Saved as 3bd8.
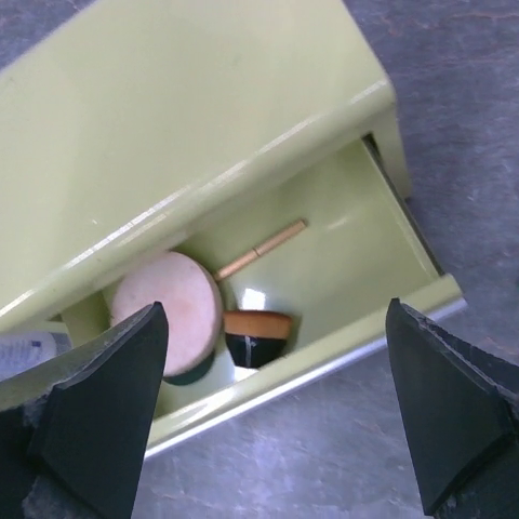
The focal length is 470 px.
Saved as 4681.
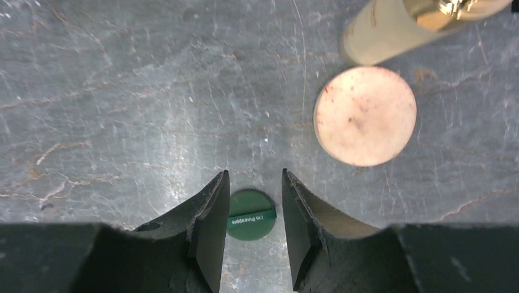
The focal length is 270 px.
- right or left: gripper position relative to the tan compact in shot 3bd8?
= right
